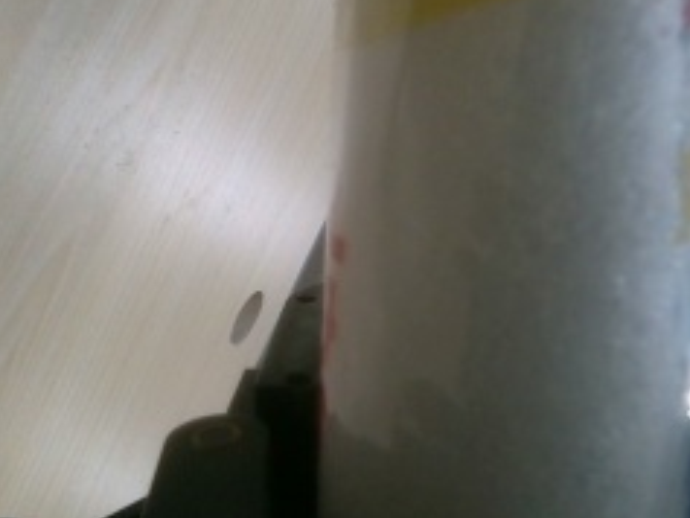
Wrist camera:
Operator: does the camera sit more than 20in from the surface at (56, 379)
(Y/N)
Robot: N
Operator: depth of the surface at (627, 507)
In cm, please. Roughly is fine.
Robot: 6cm
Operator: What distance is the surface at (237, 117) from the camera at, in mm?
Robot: 390mm
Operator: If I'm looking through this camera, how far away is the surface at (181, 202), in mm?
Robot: 369mm
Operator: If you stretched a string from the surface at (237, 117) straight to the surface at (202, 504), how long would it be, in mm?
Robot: 347mm
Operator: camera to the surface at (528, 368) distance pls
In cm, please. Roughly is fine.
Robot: 6cm
